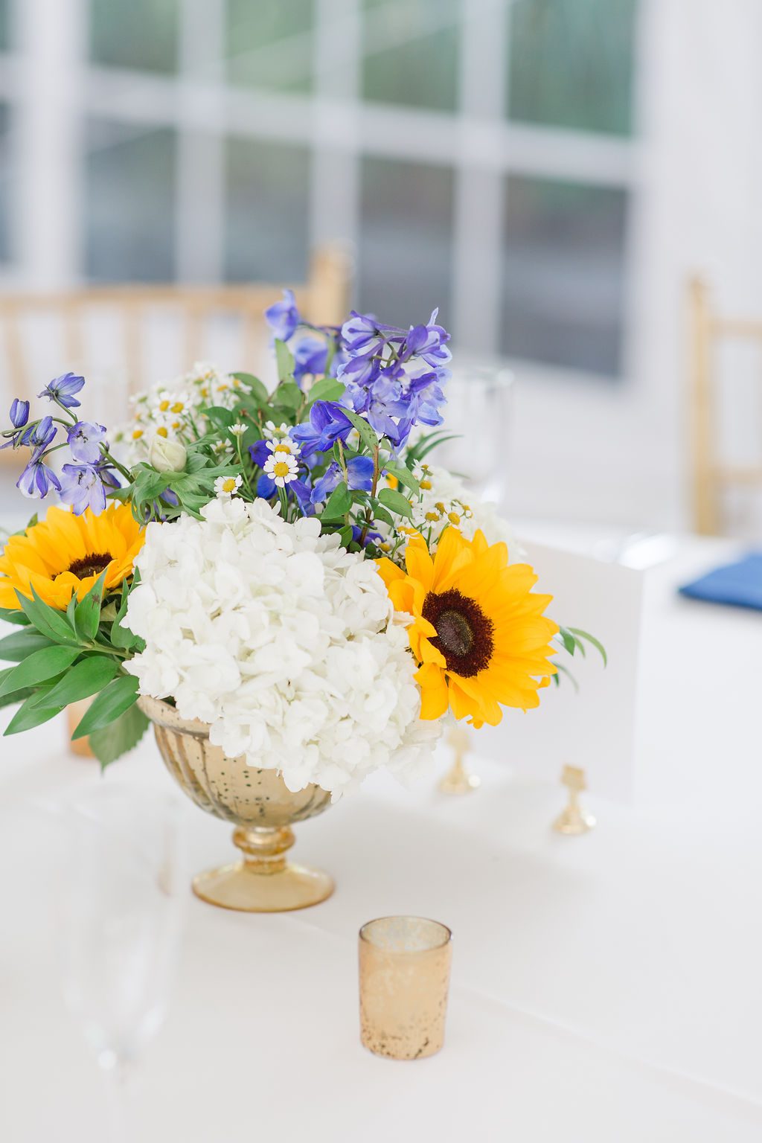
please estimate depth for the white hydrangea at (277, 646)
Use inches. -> 35.8
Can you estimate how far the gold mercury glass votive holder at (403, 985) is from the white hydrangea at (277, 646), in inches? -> 7.0
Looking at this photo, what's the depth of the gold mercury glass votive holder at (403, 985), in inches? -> 36.8
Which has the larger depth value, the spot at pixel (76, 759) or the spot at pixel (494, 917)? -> spot at pixel (76, 759)
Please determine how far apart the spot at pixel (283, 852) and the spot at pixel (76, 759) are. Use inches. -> 9.2
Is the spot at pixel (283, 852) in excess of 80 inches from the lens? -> No.
